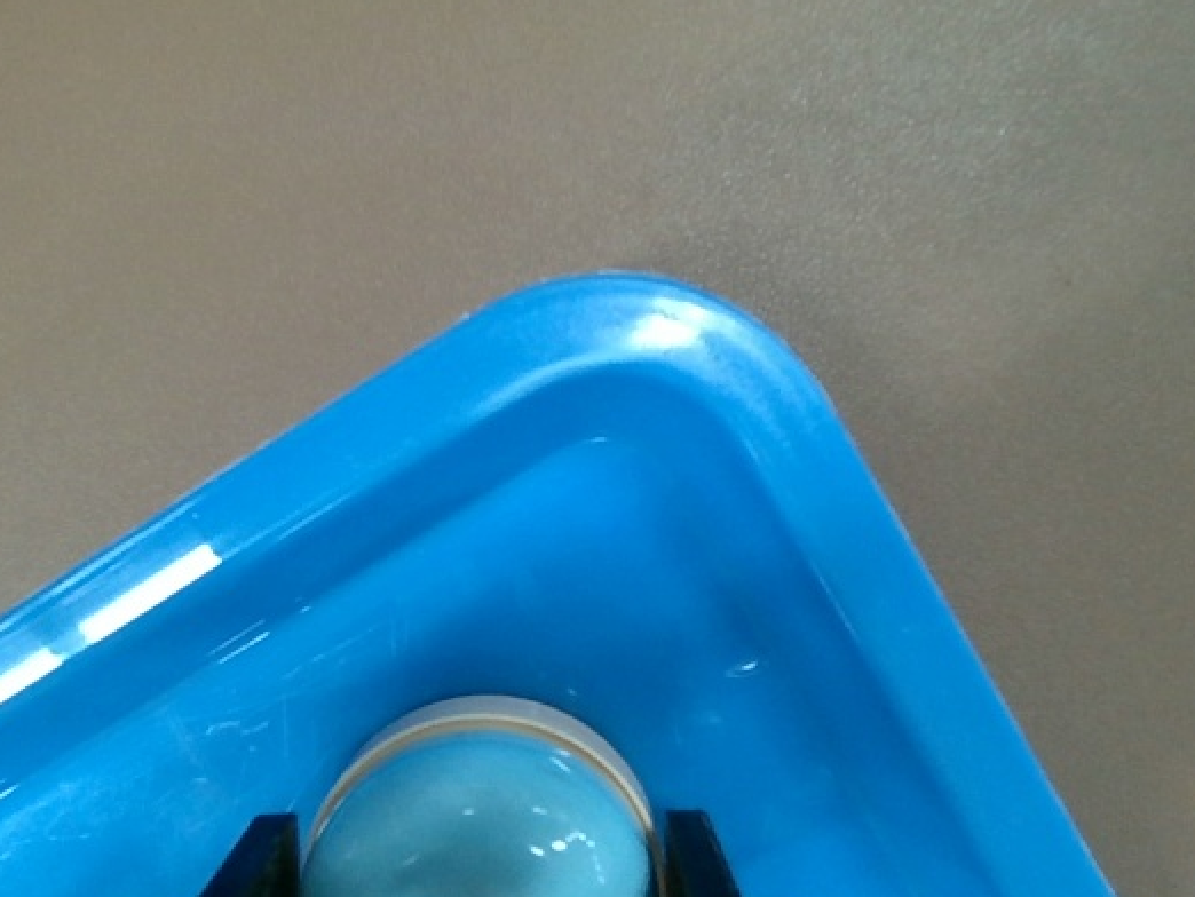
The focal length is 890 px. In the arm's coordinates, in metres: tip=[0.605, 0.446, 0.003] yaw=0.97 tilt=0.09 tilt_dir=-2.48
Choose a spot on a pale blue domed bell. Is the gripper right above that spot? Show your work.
Pale blue domed bell: pixel (481, 856)
Where the gripper would land: (480, 847)
Error right in the image ≈ 0.005 m
Error up in the image ≈ 0.016 m
Image right, in the arm's axes = (cos(yaw), sin(yaw)) = (cos(0.97), sin(0.97)) = (0.565, 0.825)
Image up, in the arm's axes = (-sin(yaw), cos(yaw)) = (-0.825, 0.565)
Move = error right × image right + error up × image up = 0.005 × (0.565, 0.825) + 0.016 × (-0.825, 0.565) = (-0.010, 0.013) m
Goal = tip + move = (0.605, 0.446) + (-0.010, 0.013) = (0.595, 0.459) m
Distance to move = √((-0.010)² + 0.013²) = 0.016 m
Lined up (within 0.02 m)? 0.016 < 0.02, so yes
